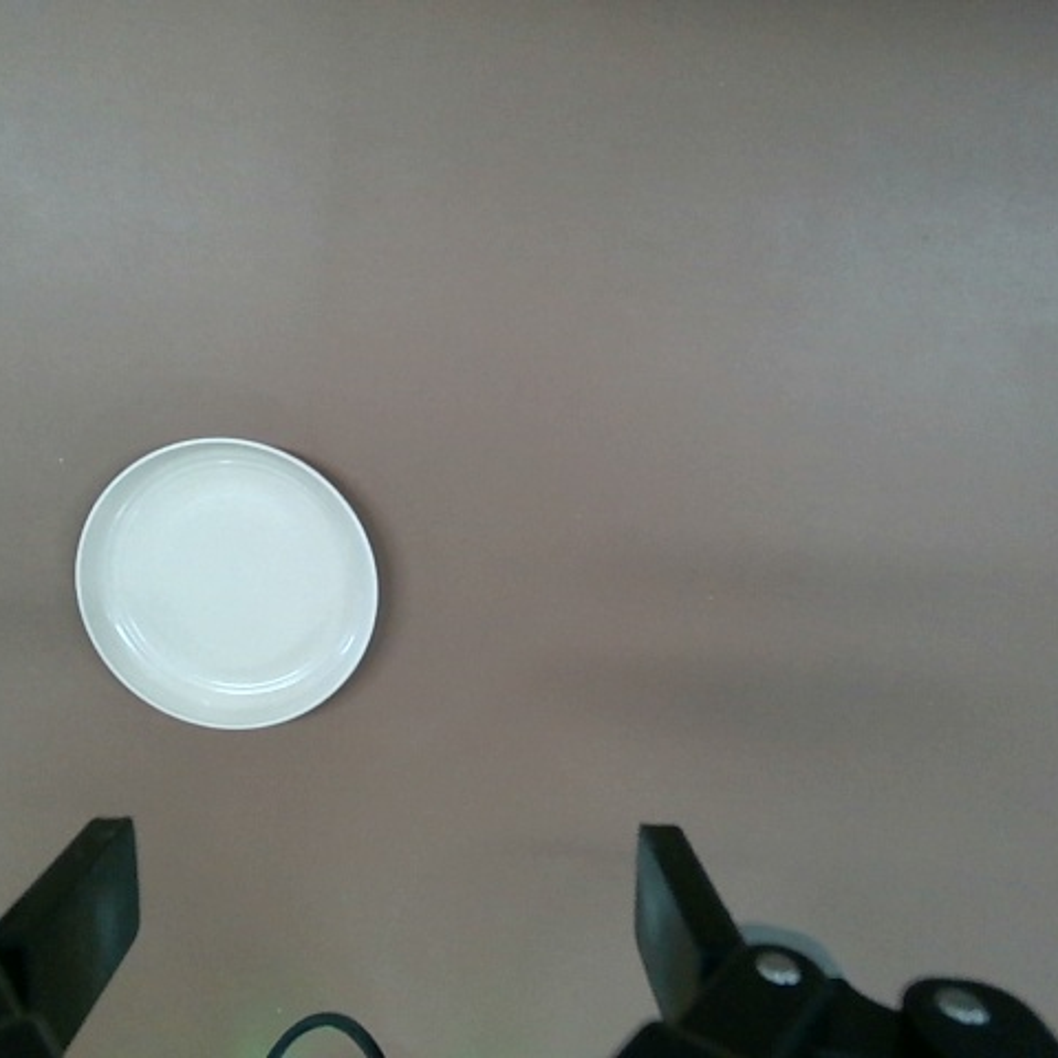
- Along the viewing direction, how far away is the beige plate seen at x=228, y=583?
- 579 mm.
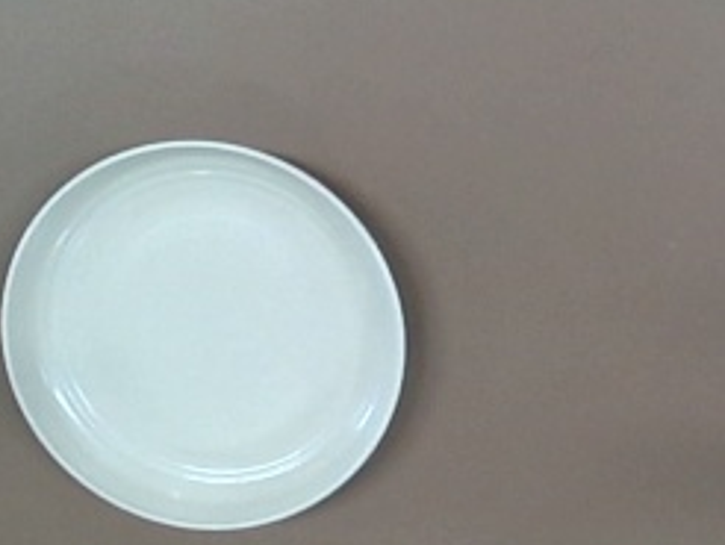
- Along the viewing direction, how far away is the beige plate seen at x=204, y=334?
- 579 mm.
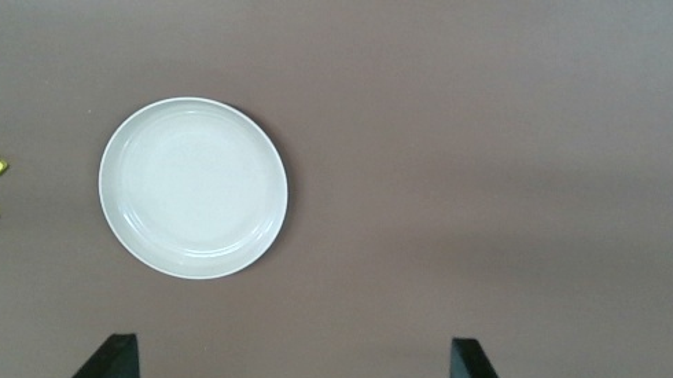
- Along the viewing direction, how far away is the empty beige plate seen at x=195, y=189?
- 578 mm.
